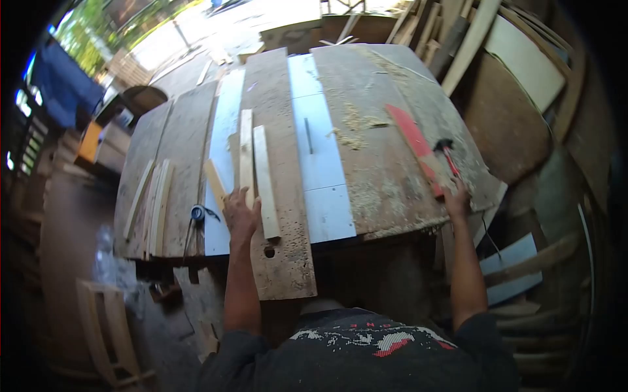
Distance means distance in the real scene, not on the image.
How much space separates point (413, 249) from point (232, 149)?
3.951ft

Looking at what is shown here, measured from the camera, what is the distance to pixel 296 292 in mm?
504

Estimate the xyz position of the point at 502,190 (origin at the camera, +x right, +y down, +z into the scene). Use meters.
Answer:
(1.063, -0.047, 0.777)

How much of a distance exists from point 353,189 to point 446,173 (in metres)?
0.345

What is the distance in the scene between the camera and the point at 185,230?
2.021 feet

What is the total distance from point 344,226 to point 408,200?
8.33 inches

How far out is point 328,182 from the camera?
2.017 feet

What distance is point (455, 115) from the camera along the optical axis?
2.165 ft

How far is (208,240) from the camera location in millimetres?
599

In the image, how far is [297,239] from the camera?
1.829 ft

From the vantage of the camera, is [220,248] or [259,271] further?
[220,248]

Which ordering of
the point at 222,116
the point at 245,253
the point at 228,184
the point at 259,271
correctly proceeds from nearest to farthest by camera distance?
the point at 245,253 < the point at 259,271 < the point at 228,184 < the point at 222,116

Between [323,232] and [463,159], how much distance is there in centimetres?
57.7

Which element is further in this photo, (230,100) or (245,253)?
(230,100)

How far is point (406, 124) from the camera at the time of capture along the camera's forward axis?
2.137 feet

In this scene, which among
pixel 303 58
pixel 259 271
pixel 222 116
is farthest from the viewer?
pixel 303 58

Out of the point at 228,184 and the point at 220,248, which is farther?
the point at 228,184

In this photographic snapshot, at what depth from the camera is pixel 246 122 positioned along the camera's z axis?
681mm

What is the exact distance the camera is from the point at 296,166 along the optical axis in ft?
2.082

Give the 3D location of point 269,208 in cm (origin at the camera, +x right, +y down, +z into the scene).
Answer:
(-12.6, 2.7, 57.1)

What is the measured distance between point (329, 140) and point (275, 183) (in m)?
0.234

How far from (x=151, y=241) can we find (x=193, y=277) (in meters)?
0.554

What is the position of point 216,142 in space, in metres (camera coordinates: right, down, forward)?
(-0.387, -0.226, 0.729)
